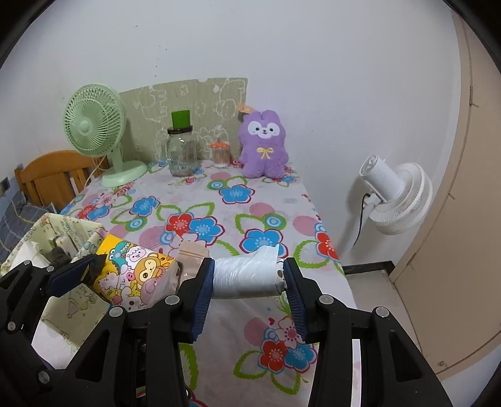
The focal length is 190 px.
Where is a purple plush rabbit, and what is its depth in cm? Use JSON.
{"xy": [261, 133], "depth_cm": 49.5}
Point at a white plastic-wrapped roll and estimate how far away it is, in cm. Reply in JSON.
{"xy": [254, 274], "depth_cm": 10.1}
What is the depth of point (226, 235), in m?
0.333
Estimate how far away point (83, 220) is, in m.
0.195
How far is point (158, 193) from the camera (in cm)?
44.6
